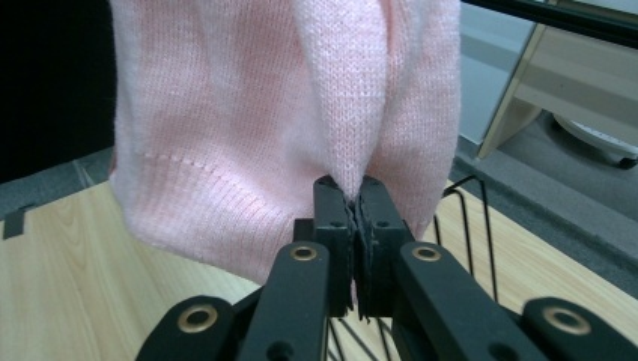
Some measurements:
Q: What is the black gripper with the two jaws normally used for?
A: It is used for grasping and holding objects.
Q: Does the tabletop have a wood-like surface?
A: Yes, it has a light wood-grain look.
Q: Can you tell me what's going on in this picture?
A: A black gripper is pinching a hanging piece of pale pink knitted fabric above a light wood-look surface, with some black wire bars behind it.
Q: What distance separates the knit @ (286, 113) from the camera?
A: The knit @ (286, 113) sits about 122 mm away.
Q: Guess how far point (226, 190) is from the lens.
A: 148 mm.
